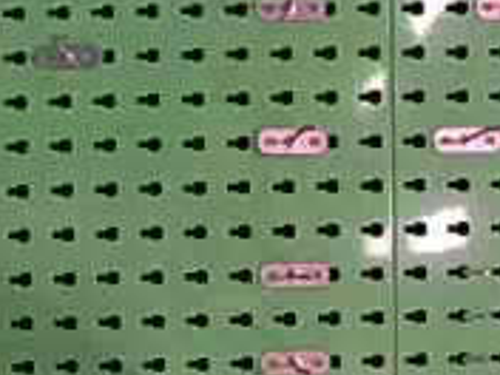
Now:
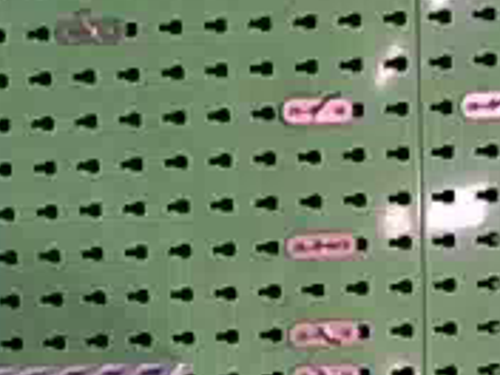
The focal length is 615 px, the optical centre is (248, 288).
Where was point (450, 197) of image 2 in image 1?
[421, 229]
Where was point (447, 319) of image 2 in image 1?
[418, 350]
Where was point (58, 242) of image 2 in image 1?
[29, 266]
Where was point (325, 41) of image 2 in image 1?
[300, 73]
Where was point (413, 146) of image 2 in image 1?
[386, 178]
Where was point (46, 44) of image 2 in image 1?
[23, 68]
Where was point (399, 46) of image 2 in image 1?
[373, 81]
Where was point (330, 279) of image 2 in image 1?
[302, 309]
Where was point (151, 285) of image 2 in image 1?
[123, 311]
